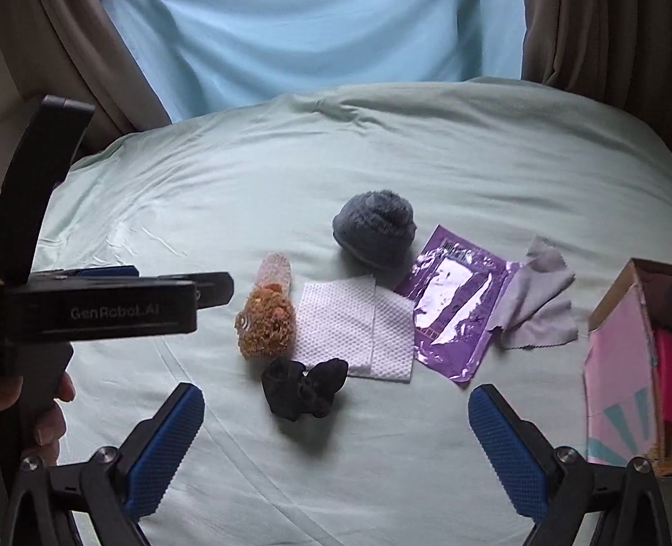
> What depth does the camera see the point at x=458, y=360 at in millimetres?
Approx. 260 mm.
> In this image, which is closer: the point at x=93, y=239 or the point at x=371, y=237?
The point at x=371, y=237.
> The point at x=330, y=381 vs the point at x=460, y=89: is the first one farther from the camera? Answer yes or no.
No.
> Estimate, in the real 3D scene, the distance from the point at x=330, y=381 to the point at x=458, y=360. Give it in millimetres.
Approx. 117 mm.
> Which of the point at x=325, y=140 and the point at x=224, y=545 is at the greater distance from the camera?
The point at x=325, y=140.
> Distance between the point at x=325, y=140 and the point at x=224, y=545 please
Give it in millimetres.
Approx. 590 mm.
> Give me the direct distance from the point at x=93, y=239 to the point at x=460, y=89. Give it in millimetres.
Approx. 810 mm.
